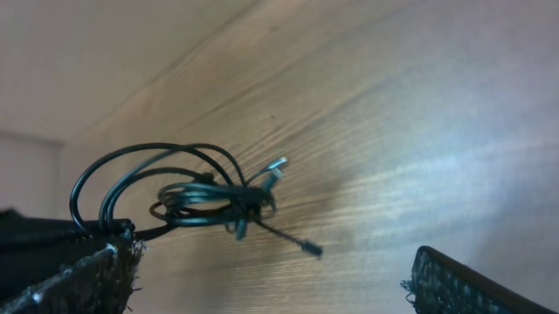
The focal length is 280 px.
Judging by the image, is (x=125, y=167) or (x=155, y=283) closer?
(x=155, y=283)

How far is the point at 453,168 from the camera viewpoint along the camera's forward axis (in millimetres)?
316

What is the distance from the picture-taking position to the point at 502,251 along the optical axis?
0.282 metres

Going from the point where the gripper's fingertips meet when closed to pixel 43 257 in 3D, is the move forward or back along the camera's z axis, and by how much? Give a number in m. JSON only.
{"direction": "forward", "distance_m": 0.088}

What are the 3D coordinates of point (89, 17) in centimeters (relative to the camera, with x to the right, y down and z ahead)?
(-33.6, -24.7, 50.2)

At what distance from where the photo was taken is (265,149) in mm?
465

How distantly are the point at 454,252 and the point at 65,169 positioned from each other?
41.61 inches

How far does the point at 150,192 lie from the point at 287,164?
35.6 cm

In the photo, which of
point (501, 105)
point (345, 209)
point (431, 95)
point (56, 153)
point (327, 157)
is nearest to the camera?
point (501, 105)

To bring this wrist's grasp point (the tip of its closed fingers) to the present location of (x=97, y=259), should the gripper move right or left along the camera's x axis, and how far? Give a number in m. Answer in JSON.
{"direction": "left", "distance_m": 0.049}

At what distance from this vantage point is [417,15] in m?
0.363

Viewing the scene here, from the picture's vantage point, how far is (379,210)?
353mm

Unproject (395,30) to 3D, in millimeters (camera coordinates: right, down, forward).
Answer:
(157, -166, 375)

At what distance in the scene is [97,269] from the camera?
0.245ft

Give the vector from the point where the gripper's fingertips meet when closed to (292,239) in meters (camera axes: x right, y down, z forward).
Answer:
(0.022, 0.088, 0.320)

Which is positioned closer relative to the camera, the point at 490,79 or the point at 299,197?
the point at 490,79

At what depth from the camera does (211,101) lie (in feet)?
1.827

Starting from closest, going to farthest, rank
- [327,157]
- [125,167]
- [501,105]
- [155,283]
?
[501,105], [327,157], [155,283], [125,167]

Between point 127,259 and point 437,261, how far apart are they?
9.6 centimetres

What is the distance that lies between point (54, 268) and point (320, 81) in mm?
372

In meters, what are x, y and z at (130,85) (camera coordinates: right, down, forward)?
(-0.363, -0.173, 0.698)

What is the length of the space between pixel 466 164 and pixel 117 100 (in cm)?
78.5

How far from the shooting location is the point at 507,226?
28.3 centimetres

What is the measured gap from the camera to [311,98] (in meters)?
0.432

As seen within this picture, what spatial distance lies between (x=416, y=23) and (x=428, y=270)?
36.8 cm

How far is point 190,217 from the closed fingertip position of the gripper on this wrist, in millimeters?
149
